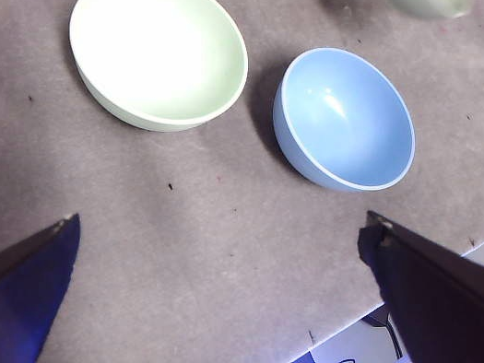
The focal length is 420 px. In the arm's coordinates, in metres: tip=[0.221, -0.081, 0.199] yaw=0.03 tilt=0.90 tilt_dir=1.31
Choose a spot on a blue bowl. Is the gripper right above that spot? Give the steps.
Blue bowl: pixel (341, 119)
Spot straight below the gripper: (127, 314)
Offset right in the picture ≈ 0.191 m
Offset up in the picture ≈ 0.185 m
Picture right, in the arm's axes = (cos(yaw), sin(yaw)) = (cos(0.03), sin(0.03)) = (1.000, 0.030)
Picture up, in the arm's axes = (-sin(yaw), cos(yaw)) = (-0.030, 1.000)
Move = offset right × picture right + offset up × picture up = 0.191 × (1.000, 0.030) + 0.185 × (-0.030, 1.000) = (0.185, 0.191) m
Goal = tip + move = (0.221, -0.081) + (0.185, 0.191) = (0.406, 0.110) m
Distance to move = √(0.185² + 0.191²) = 0.266 m
Lined up (within 0.02 m)? 0.266 ≥ 0.02, so no
